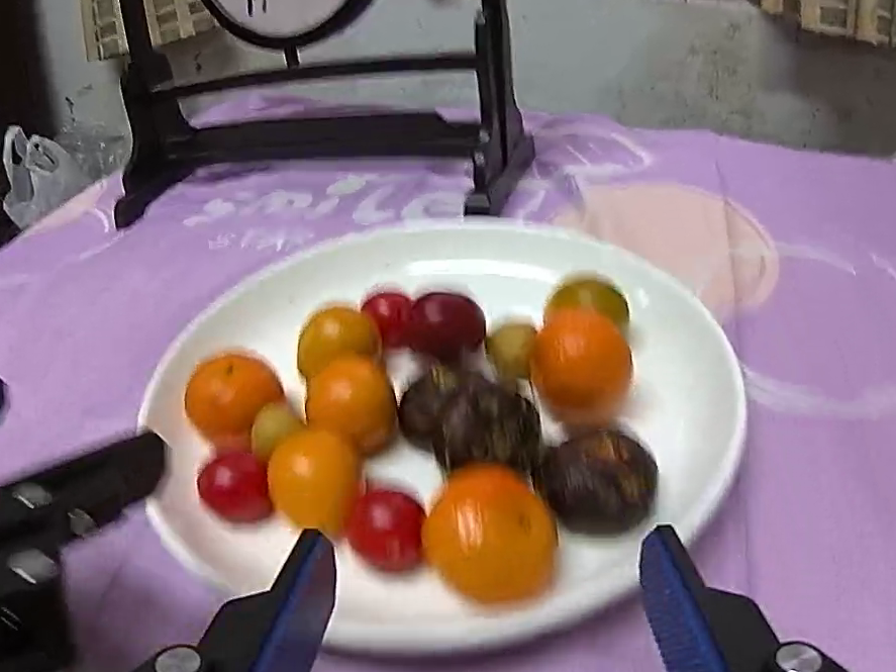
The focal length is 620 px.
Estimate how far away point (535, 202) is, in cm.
43.8
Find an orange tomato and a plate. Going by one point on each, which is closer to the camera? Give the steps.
Orange tomato: at (317, 463), depth: about 20.9 cm
Plate: at (688, 399), depth: about 25.5 cm
Comparison: 20.9 < 25.5
Closer: orange tomato
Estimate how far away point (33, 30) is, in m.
1.073
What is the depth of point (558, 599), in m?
0.168
